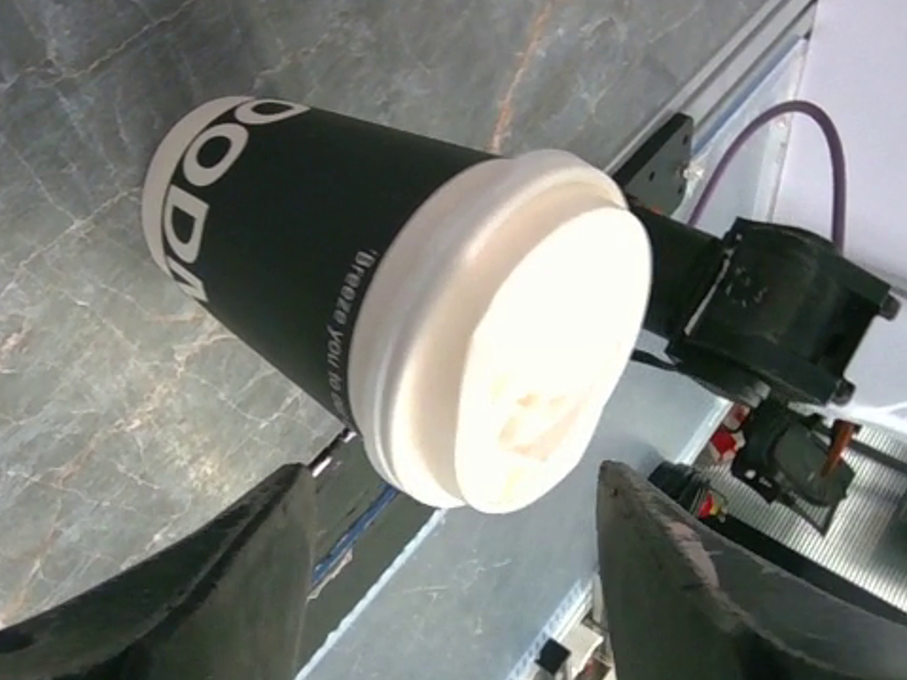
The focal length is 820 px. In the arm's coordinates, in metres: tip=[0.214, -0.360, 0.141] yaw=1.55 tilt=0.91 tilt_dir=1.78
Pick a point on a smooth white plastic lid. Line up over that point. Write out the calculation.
Smooth white plastic lid: pixel (500, 311)
Spot straight below the gripper: (57, 239)
Offset right in the image ≈ 0.031 m
Offset up in the image ≈ 0.014 m (as if seen from straight overhead; perspective puts the point's pixel below the landing spot)
Image right, in the arm's axes = (cos(yaw), sin(yaw)) = (cos(1.55), sin(1.55)) = (0.021, 1.000)
Image up, in the arm's axes = (-sin(yaw), cos(yaw)) = (-1.000, 0.021)
Move = offset right × image right + offset up × image up = 0.031 × (0.021, 1.000) + 0.014 × (-1.000, 0.021) = (-0.013, 0.031) m
Goal = tip + move = (0.214, -0.360) + (-0.013, 0.031) = (0.201, -0.329) m
Length of the move = √((-0.013)² + 0.031²) = 0.034 m
Lined up before moving (within 0.02 m)? 0.034 ≥ 0.02, so no
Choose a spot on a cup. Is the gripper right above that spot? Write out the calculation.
Cup: pixel (423, 268)
Spot straight below the gripper: (57, 239)
Offset right in the image ≈ 0.025 m
Offset up in the image ≈ 0.021 m (as if seen from straight overhead; perspective puts the point's pixel below the landing spot)
Image right, in the arm's axes = (cos(yaw), sin(yaw)) = (cos(1.55), sin(1.55)) = (0.021, 1.000)
Image up, in the arm's axes = (-sin(yaw), cos(yaw)) = (-1.000, 0.021)
Move = offset right × image right + offset up × image up = 0.025 × (0.021, 1.000) + 0.021 × (-1.000, 0.021) = (-0.020, 0.025) m
Goal = tip + move = (0.214, -0.360) + (-0.020, 0.025) = (0.194, -0.335) m
Length of the move = √((-0.020)² + 0.025²) = 0.032 m
Lined up (within 0.02 m)? 0.032 ≥ 0.02, so no
